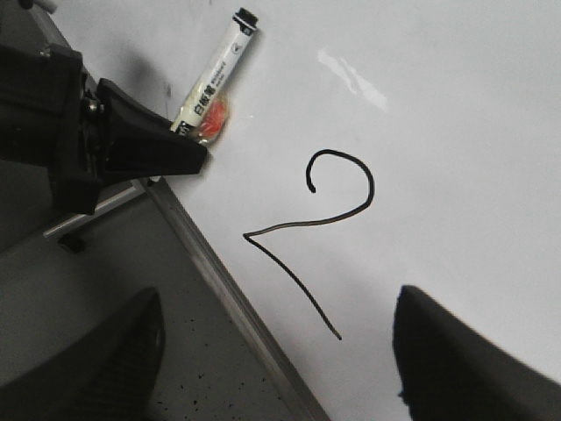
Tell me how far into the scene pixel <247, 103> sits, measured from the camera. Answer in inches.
Approximately 11 inches
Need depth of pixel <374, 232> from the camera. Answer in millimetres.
Approximately 233 millimetres
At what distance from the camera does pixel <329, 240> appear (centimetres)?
Approximately 25 centimetres
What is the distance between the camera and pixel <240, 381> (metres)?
Approximately 1.11 metres
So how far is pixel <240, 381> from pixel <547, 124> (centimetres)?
Approximately 107 centimetres
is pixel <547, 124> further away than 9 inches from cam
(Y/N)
N
